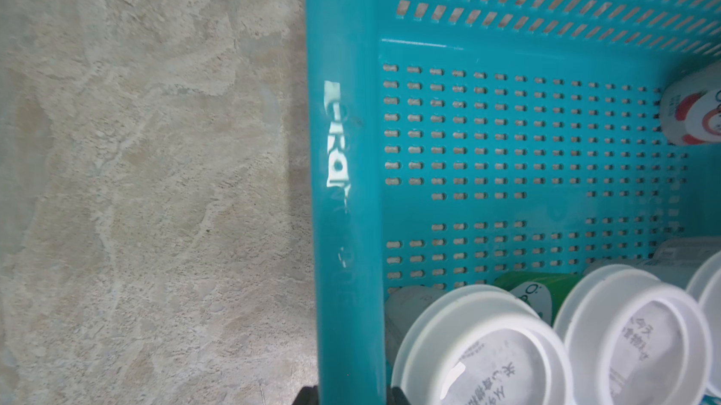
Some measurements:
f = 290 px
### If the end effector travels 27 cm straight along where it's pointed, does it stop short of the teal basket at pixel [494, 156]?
no

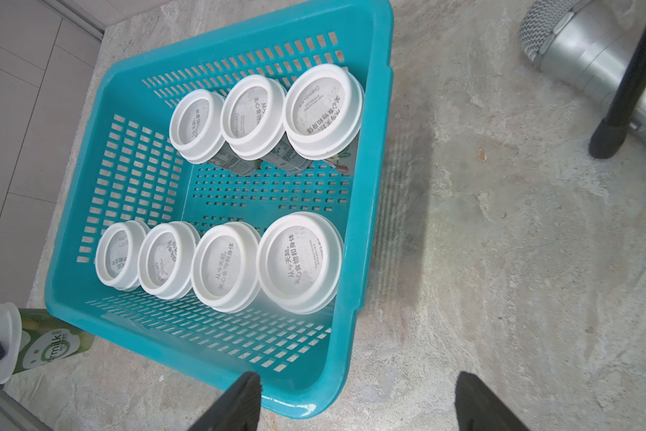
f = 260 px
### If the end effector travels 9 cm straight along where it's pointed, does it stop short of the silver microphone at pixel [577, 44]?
yes

